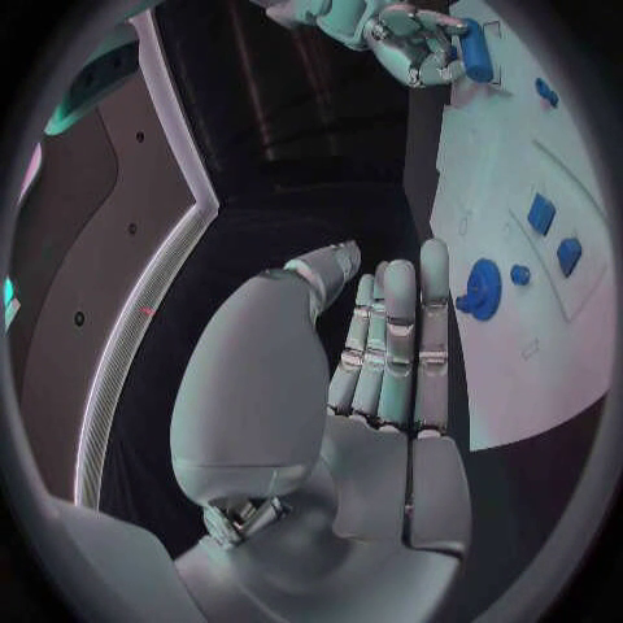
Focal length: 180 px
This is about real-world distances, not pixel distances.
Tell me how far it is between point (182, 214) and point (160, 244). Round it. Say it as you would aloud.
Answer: Twenty-six centimetres.
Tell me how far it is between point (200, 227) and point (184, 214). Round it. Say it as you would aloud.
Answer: Sixteen centimetres.
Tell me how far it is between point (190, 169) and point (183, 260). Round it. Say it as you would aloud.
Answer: Sixty-one centimetres.
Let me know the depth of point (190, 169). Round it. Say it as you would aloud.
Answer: One hundred four centimetres.
